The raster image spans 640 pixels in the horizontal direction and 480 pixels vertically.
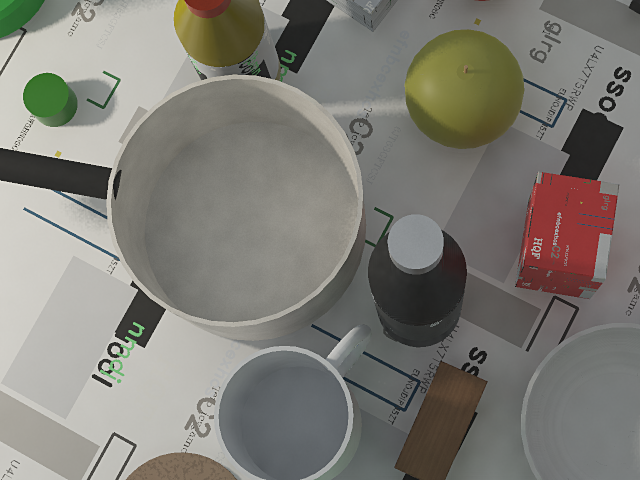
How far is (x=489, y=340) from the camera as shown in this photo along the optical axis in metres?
0.902

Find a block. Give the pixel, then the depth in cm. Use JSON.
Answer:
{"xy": [441, 423], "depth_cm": 85.4}

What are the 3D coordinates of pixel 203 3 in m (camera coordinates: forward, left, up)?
(0.798, 0.073, 0.147)

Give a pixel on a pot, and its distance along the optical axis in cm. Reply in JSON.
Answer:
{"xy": [227, 205], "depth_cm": 93.3}

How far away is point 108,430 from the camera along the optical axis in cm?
91.2

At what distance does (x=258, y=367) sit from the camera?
2.792ft

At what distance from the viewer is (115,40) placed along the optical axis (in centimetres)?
97.0

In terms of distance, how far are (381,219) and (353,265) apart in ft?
0.191

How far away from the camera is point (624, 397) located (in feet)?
2.894

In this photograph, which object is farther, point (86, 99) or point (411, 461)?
point (86, 99)

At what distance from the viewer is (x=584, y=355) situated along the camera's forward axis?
2.884 feet

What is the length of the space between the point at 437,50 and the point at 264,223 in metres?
0.177

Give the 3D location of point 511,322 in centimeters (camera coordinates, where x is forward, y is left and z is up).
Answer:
(90.3, -13.5, -5.8)

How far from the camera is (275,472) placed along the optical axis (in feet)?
2.926

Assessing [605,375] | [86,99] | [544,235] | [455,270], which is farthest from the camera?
[86,99]

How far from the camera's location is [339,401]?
89.8 cm

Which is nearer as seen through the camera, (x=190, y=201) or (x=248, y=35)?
(x=248, y=35)

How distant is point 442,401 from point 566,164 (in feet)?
0.655

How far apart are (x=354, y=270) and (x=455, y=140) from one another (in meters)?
0.115
